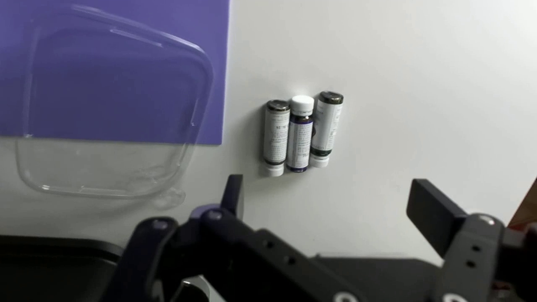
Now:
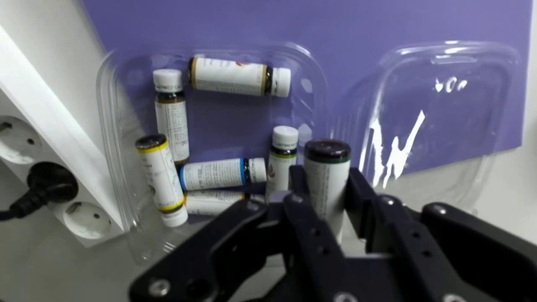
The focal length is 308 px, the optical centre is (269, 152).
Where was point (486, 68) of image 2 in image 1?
[188, 62]
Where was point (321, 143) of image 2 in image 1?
moved
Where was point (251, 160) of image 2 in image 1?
out of view
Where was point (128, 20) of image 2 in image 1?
out of view
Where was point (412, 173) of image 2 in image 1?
[119, 141]
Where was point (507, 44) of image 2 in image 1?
[206, 46]
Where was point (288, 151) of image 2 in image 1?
out of view
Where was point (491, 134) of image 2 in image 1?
[194, 124]
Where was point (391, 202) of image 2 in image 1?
on the gripper
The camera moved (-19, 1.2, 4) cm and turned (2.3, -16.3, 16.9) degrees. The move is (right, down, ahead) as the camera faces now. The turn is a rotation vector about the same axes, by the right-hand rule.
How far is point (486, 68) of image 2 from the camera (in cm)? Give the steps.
Match in image 1: (188, 62)
Lens distortion: small
Corrected for the turn = (188, 62) rotated by (-2.3, 16.3, -16.9) degrees = (257, 92)
Shift in x = 257 - 486 = -229 px
Pixels from centre = 257 - 269 = -12 px
Depth = (focal length * move right - pixels from centre * move ahead) / shift = (308 * (-19) - (-12) * 4) / (-229) = (-5852 - (-48)) / (-229) = -5804 / (-229) = 25.3 cm
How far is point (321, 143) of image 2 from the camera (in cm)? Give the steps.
Match in image 1: it moved, so can't triangulate
Depth ~ 16.7 cm
